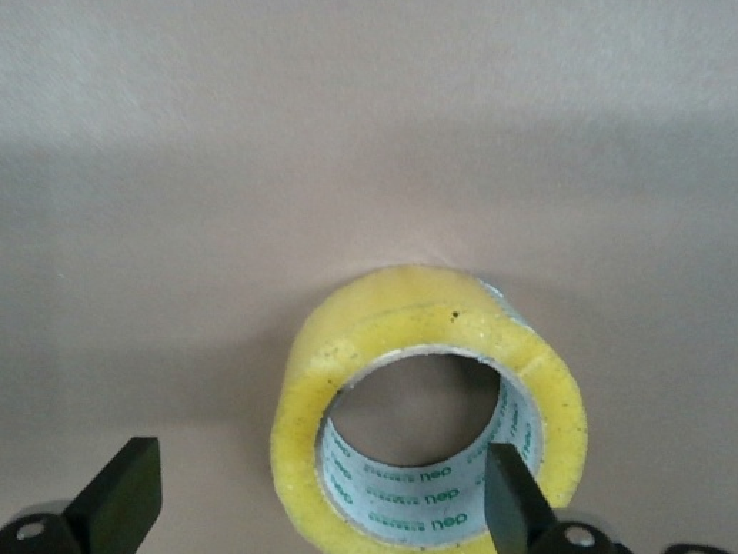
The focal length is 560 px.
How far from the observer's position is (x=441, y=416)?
240 millimetres

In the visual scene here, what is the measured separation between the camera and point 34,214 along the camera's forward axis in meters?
0.208

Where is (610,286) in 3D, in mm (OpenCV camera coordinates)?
(98, 4, 226)

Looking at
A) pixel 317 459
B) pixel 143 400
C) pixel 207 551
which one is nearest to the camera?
pixel 317 459

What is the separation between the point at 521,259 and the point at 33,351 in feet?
0.661

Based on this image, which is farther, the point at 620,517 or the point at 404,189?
the point at 620,517

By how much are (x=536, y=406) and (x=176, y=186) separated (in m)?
0.152

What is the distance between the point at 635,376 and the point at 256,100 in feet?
0.630

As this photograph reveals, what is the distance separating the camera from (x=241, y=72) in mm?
198

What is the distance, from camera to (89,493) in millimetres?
121

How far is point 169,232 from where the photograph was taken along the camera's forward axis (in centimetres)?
21.2

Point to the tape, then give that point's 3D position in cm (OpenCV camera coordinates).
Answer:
(326, 401), at (-1.4, 4.0, 17.8)

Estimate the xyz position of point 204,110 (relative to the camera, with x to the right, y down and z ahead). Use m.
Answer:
(-0.061, -0.061, 0.201)

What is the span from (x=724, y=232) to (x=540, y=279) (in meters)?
0.076

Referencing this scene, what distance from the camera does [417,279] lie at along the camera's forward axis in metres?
0.201

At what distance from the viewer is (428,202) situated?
8.43 inches

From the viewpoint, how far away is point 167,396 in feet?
0.757

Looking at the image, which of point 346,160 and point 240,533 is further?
point 240,533
